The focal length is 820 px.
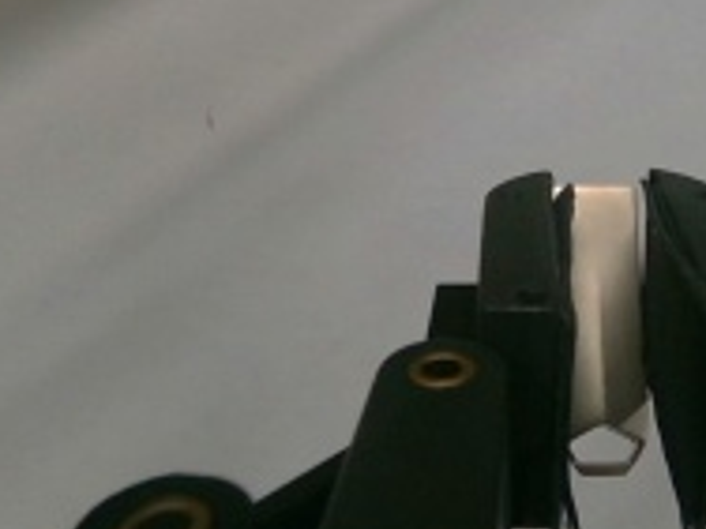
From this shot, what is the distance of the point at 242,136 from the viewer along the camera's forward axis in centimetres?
22.4

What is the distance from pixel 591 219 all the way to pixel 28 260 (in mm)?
159

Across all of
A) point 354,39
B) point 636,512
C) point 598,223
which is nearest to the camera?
point 598,223

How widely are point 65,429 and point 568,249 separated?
0.462 ft

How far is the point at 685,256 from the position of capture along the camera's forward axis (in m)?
0.08

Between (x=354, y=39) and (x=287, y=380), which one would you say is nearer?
(x=287, y=380)

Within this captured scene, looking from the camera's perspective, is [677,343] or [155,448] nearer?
[677,343]

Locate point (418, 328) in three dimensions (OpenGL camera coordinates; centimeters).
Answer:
(1.6, -1.5, -19.9)

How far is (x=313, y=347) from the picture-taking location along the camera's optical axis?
0.20 meters

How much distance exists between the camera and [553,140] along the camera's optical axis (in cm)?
21.7

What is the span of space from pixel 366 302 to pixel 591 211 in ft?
0.37

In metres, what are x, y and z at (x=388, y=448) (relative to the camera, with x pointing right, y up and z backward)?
(0.003, -0.014, -0.064)

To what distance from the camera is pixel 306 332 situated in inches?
7.91

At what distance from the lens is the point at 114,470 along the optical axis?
192 millimetres

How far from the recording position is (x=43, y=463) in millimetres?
194

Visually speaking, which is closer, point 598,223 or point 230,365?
point 598,223

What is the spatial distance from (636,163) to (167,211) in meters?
0.12

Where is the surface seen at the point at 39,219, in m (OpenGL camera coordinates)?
(-0.075, 0.012, -0.218)

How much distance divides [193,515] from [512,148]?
17.0 cm

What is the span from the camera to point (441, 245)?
0.21m

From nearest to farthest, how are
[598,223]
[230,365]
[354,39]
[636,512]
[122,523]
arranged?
[122,523]
[598,223]
[636,512]
[230,365]
[354,39]

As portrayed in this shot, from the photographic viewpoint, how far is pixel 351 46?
0.768 ft

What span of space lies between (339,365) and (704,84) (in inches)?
5.15
